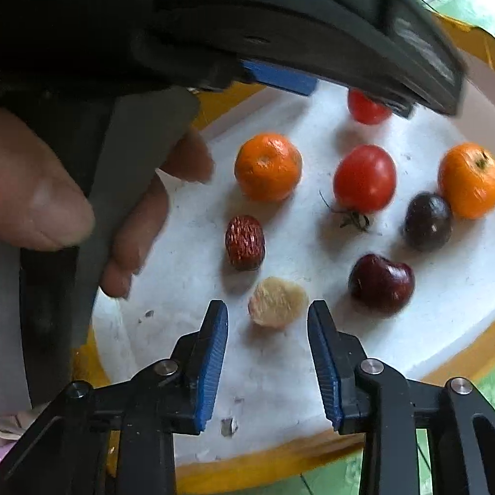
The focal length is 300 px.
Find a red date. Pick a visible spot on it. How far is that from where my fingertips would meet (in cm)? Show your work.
Where the fingertips would meet: at (265, 316), depth: about 12.9 cm
Red date: at (244, 242), depth: about 15.1 cm
Ahead = object depth - fingertip depth = 15.1 - 12.9 = 2.2 cm
Right of the fingertips: about -1.0 cm
Down from the fingertips: about -3.2 cm
Distance = sqrt(ahead^2 + right^2 + down^2) = sqrt(2.2^2 + (-1.0)^2 + (-3.2)^2) = 4.0 cm
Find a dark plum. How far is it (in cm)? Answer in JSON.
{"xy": [427, 222], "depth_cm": 11.8}
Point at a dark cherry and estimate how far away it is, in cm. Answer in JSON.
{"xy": [382, 283], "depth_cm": 11.5}
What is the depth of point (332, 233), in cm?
15.2
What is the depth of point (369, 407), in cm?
6.5
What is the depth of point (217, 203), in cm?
18.3
